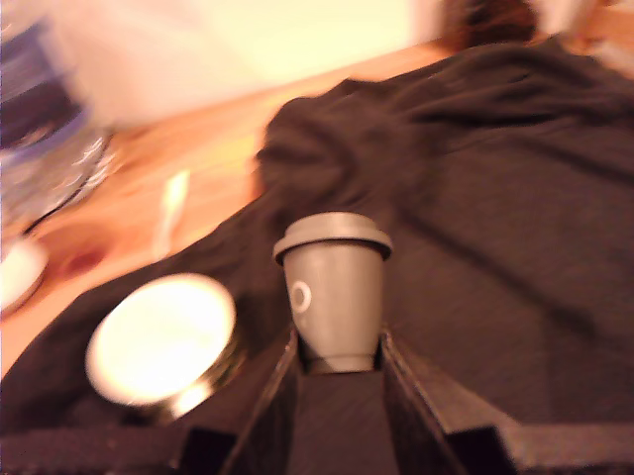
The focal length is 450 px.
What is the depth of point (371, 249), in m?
0.125
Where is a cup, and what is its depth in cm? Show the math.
Position in the image: (331, 254)
Endpoints: (332, 213), (332, 372)
Apparent size = 372 − 213 = 159 px
True size ≈ 4.2 cm
Distance from the camera = focal length × true size ÷ apparent size = 450 × 4.2 ÷ 159 = 11.9 cm
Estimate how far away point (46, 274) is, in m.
0.418
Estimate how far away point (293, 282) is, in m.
0.125
